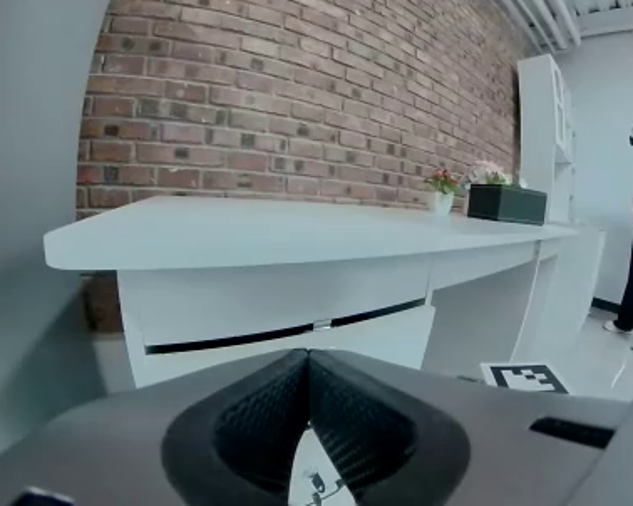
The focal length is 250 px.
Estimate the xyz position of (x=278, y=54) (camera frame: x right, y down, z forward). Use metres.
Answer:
(-0.119, -0.618, 0.648)

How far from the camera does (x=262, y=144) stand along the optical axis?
706 millimetres

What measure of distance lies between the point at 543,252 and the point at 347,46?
3.084 ft

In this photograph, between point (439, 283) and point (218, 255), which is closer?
point (218, 255)

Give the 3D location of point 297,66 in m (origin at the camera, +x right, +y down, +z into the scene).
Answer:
(-0.062, -0.599, 0.687)

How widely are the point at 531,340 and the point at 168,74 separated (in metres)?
1.60

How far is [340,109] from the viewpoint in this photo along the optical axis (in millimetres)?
799

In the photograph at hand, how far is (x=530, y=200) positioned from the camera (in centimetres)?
58.4

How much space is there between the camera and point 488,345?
2.323 ft

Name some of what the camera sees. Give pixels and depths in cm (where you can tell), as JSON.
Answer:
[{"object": "desk", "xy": [282, 237]}, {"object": "planter", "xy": [508, 201], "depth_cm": 57.8}]

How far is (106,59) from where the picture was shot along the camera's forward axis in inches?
17.18

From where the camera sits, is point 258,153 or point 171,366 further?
point 258,153

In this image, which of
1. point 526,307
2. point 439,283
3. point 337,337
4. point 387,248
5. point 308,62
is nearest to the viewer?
point 387,248

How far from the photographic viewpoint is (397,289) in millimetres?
278

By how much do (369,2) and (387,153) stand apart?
65.0 centimetres

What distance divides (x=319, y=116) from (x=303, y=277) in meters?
0.73

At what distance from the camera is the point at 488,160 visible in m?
1.36

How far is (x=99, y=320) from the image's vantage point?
585 mm
